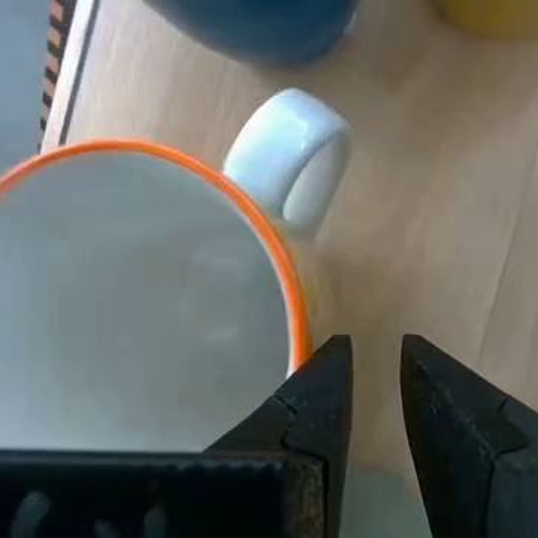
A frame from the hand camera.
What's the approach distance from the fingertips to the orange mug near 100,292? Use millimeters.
12

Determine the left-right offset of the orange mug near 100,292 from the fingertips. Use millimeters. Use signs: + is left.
67

